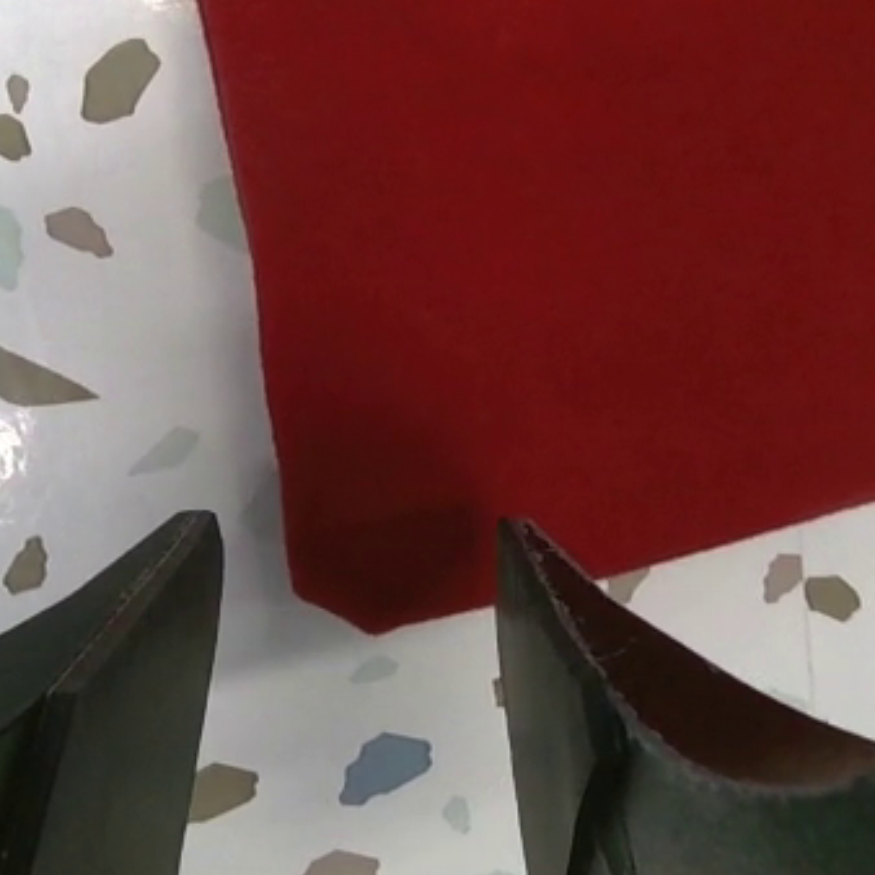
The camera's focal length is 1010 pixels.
The camera sees the red cloth at x=723, y=117 at a depth of 16 cm.
Centering the tool tip on the red cloth at x=723, y=117 calls for a sideways translation of 6 cm right.
